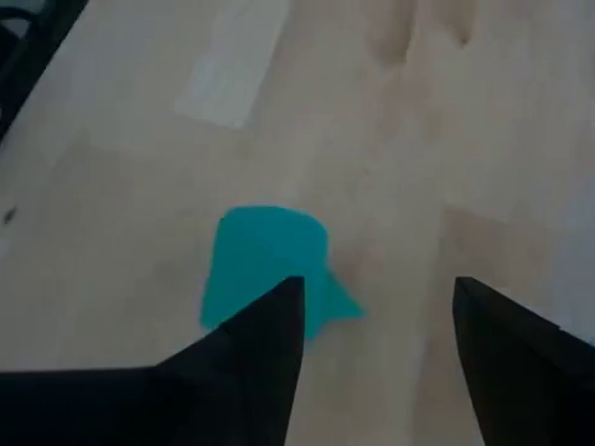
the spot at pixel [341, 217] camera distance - 23.1 cm.
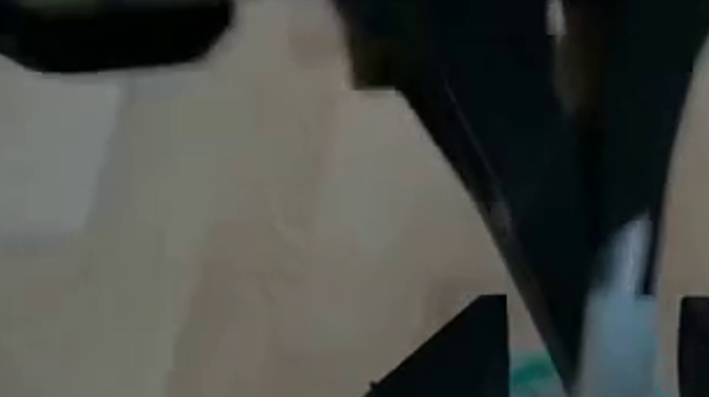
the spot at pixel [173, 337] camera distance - 28.9 cm.
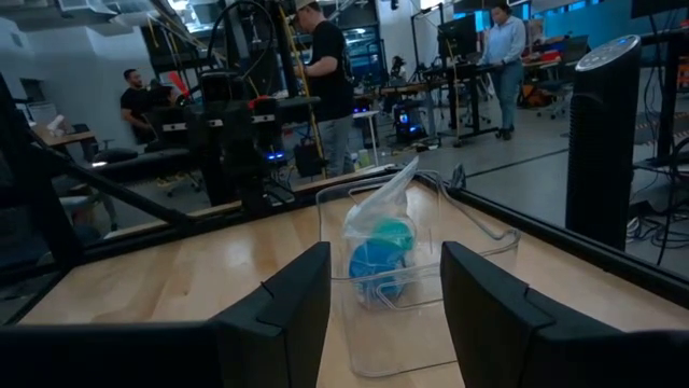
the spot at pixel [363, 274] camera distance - 40.0 cm.
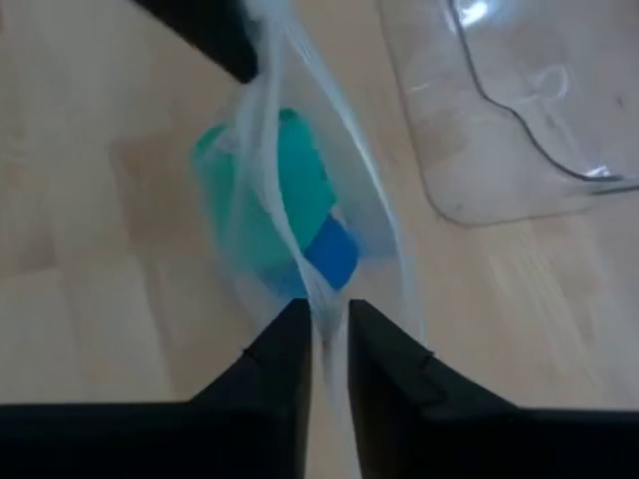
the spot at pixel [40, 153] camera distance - 24.8 cm.
